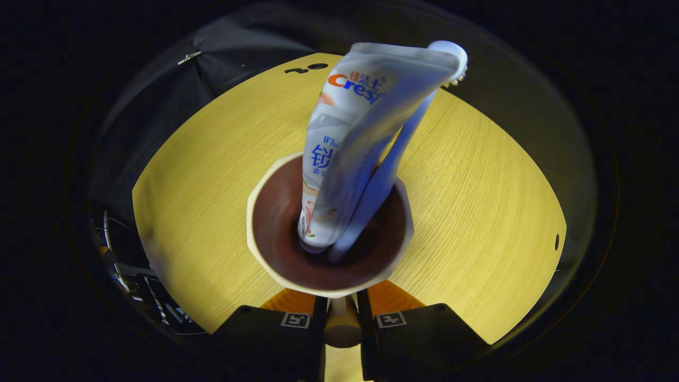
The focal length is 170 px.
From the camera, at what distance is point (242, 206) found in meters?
0.186

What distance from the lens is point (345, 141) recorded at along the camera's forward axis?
63 mm

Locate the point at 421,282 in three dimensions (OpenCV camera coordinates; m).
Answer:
(0.088, 0.105, 0.147)

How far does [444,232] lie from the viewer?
0.544 ft

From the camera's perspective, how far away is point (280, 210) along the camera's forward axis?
101mm

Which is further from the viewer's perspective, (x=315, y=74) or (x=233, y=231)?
(x=315, y=74)

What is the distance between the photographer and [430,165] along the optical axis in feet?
0.656

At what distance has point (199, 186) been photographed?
0.644ft

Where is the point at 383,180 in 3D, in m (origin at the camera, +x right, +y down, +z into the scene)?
(0.021, -0.009, 0.079)

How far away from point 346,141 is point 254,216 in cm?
6.0

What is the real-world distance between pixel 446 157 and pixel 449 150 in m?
0.019

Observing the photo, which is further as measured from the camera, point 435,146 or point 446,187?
point 435,146

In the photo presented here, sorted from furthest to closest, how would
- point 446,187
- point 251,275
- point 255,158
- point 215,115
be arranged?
point 215,115 → point 255,158 → point 446,187 → point 251,275

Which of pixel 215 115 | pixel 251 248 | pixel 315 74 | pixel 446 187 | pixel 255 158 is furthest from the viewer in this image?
pixel 315 74

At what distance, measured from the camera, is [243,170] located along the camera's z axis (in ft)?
0.671

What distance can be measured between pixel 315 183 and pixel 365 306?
83 mm

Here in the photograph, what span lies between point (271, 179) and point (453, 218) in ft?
0.646

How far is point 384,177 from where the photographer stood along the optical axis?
7.8 cm

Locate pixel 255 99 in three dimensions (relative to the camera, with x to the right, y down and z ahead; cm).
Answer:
(-17.4, -22.8, 27.1)

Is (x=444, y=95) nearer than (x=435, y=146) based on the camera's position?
No

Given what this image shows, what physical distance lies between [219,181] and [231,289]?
167mm

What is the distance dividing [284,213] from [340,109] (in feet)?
0.253

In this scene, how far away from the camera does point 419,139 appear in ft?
0.710
